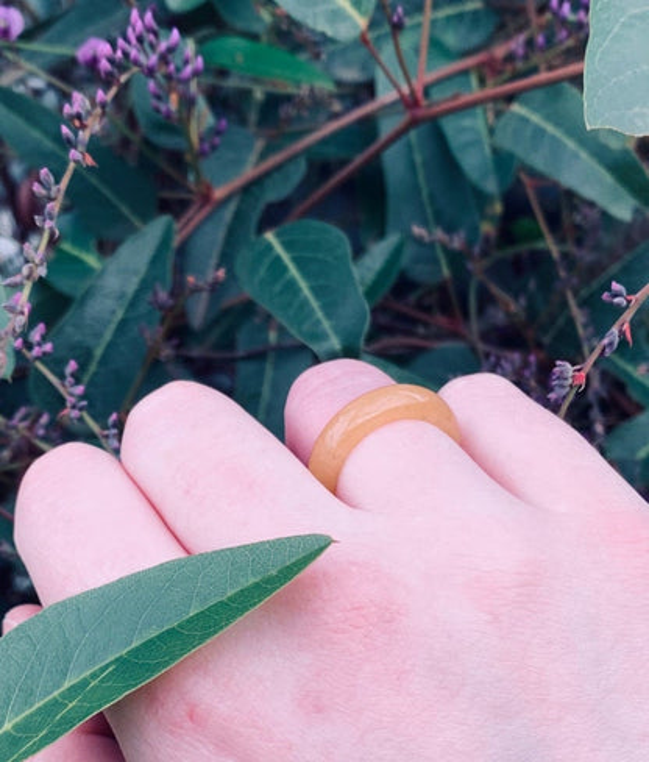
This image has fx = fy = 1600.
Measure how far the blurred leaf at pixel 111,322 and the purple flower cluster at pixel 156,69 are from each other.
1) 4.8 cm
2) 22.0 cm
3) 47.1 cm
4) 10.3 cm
1
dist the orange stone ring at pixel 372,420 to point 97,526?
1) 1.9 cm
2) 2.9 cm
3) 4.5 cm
3
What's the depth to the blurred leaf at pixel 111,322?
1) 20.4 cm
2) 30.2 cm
2
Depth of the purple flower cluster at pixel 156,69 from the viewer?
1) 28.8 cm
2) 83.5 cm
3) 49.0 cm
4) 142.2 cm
1
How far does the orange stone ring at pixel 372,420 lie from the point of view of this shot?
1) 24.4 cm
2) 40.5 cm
1
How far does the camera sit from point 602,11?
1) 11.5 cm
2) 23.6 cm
2
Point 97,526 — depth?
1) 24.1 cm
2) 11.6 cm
1
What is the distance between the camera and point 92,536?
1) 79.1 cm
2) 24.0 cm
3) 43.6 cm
2
